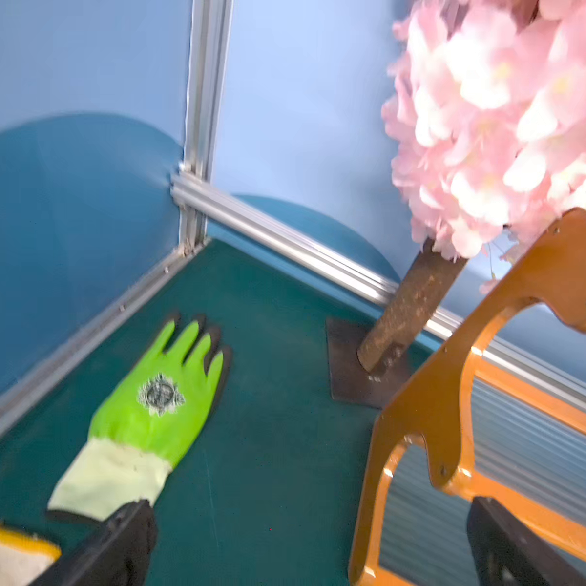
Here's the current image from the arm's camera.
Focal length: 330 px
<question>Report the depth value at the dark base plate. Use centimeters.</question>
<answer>43 cm</answer>
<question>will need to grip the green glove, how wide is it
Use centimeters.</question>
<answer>9 cm</answer>
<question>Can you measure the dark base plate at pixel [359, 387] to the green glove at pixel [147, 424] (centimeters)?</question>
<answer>25 cm</answer>
